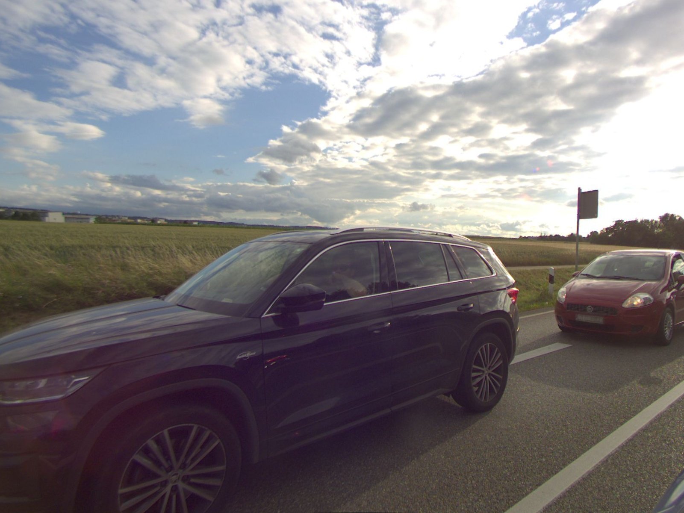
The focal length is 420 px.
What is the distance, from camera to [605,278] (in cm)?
701

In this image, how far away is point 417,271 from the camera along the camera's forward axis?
394 centimetres

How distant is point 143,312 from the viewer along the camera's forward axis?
11.5 feet

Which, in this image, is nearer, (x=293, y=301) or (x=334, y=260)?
(x=334, y=260)

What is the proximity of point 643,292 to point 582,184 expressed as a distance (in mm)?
10815

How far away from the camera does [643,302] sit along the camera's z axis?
6269mm

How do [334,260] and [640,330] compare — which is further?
[640,330]

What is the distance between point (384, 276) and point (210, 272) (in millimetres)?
1505

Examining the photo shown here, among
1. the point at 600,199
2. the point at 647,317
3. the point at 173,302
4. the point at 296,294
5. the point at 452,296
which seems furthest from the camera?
the point at 600,199

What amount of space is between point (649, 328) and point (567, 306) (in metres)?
1.15

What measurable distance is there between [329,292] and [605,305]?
5.07 m

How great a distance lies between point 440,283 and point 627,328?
176 inches

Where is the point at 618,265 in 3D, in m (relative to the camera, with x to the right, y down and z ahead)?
(5.55, 0.18, 8.25)

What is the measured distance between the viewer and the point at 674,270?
6.75 m

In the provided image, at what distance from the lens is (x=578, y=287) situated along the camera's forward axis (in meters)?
7.00

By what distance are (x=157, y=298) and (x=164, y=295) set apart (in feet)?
0.28

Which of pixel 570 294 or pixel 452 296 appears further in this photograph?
pixel 570 294

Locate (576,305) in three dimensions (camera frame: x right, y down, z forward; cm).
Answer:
(385, 78, 679)

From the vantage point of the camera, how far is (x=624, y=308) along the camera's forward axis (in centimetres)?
621

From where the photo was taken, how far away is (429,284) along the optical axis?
332cm

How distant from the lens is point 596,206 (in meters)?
15.2

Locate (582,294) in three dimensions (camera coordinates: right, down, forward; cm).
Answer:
(393, 61, 676)

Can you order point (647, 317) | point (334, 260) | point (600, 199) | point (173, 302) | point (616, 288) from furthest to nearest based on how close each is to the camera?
point (600, 199), point (616, 288), point (647, 317), point (334, 260), point (173, 302)
